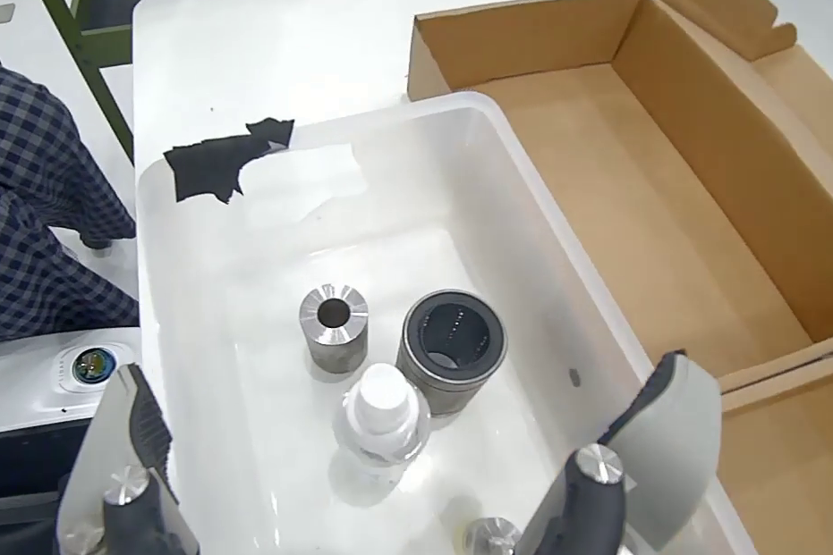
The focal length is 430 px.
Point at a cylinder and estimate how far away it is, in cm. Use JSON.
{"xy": [454, 343], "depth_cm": 25.2}
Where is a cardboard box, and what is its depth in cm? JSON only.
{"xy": [748, 218], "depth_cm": 30.5}
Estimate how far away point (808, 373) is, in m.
0.203
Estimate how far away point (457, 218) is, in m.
0.308
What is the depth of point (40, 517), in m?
0.528
